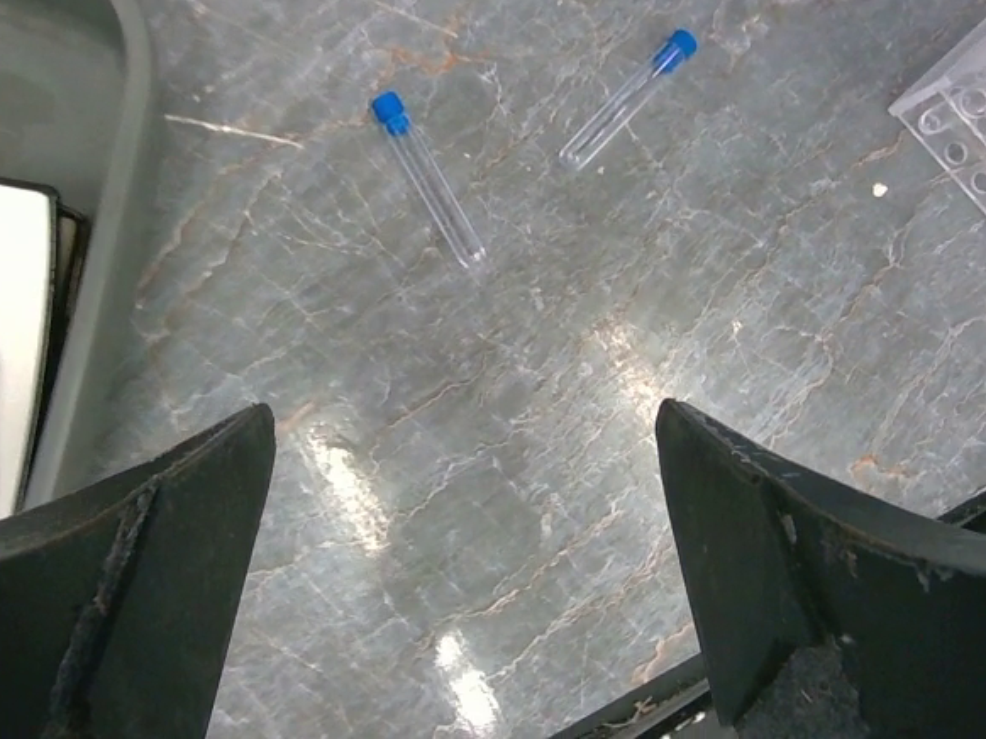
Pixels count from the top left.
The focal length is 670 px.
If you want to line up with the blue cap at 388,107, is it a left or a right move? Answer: From what I can see, left.
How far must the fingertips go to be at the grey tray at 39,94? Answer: 27.4 centimetres from the fingertips.
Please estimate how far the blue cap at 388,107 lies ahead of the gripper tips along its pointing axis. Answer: It's 18.7 centimetres.
